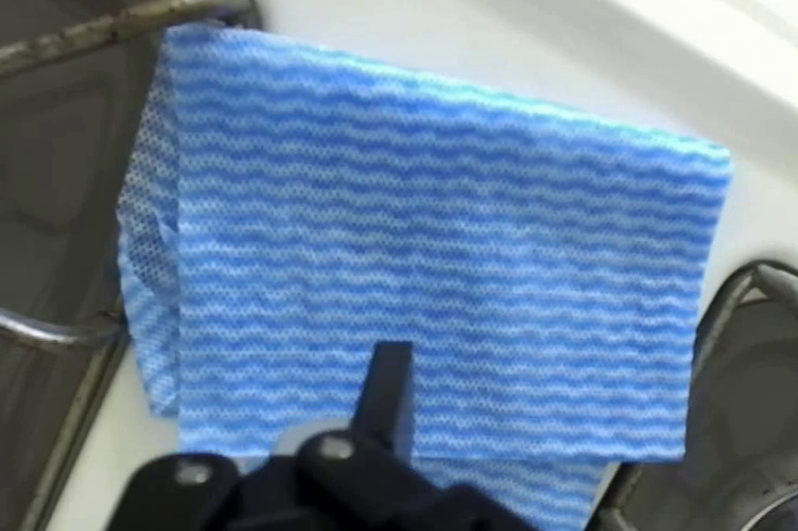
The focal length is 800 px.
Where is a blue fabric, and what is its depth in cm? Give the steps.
Location: (438, 252)
Opposite edges: (118, 216), (690, 357)
Span in the image = √((690 - 118)² + (357 - 216)²) = 589 px
True span ≈ 18.6 cm
Distance from the camera = focal length · true span / span in the image = 800 · 18.6 / 589 = 25.3 cm
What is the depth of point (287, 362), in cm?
24.8
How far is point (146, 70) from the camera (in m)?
0.234
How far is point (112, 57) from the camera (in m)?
0.233
